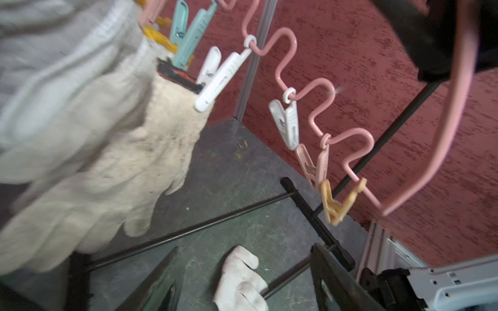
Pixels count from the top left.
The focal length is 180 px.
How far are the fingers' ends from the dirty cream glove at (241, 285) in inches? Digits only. 13.4
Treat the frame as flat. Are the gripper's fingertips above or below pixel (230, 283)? above
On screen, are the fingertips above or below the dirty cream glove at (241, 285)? above
